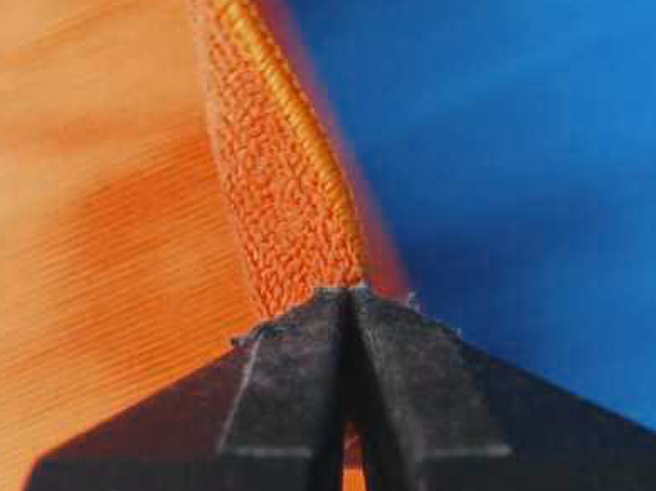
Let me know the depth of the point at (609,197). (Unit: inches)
10.3
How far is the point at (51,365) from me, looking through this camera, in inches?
9.7
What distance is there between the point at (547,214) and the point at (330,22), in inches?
3.0
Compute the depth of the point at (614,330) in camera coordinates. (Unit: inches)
9.9
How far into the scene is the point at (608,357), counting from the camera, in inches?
9.8
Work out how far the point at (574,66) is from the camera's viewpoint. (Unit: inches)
10.8
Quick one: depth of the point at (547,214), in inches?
10.3
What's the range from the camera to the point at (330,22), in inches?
11.4
